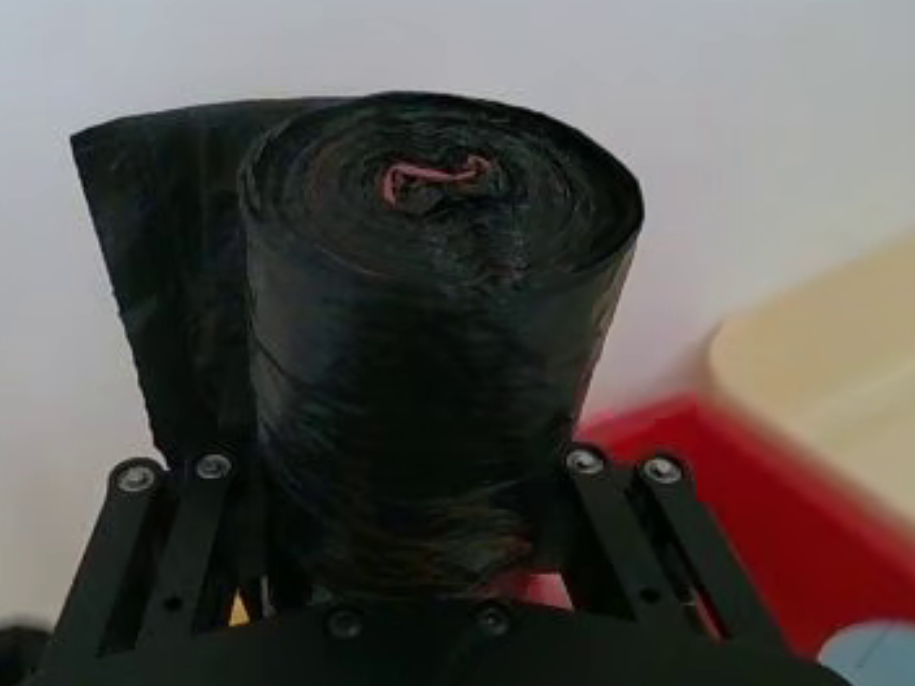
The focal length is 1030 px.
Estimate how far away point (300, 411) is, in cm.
13.8
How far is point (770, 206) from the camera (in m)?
0.482
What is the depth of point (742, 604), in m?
0.135
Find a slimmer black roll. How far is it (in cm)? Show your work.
Pixel: (443, 242)
Endpoints: (250, 345), (599, 345)
Span in the image = 599 - 250 = 349 px
Physical span ≈ 4.6 cm
Distance = focal length × physical span / span in the image = 1030 × 4.6 / 349 = 13.6 cm
